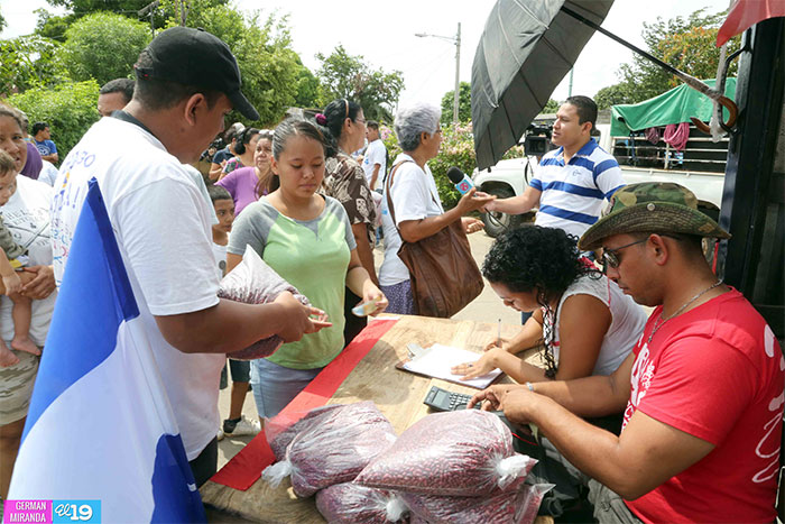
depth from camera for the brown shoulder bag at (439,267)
2.37 m or so.
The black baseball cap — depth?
The black baseball cap sits about 1.12 m away.
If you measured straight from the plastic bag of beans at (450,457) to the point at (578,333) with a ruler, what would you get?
I'd say 0.65 m.
